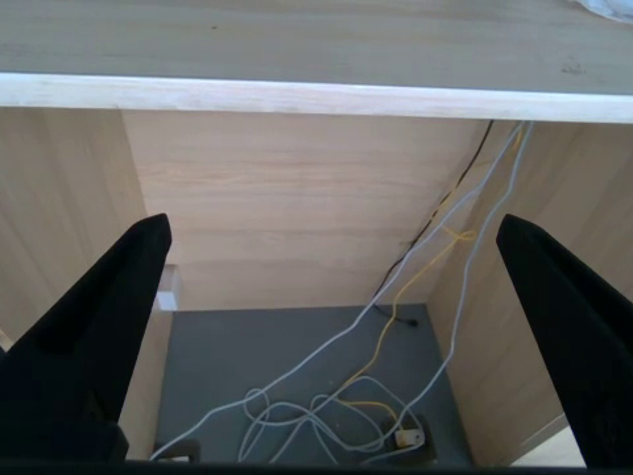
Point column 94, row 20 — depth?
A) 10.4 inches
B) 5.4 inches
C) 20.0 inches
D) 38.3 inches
A
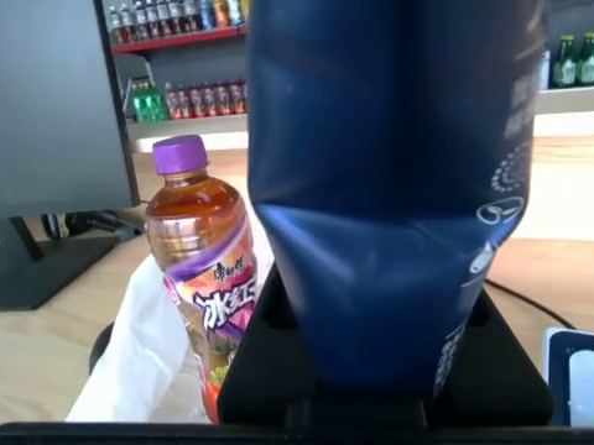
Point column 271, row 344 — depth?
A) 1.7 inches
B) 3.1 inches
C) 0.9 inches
B
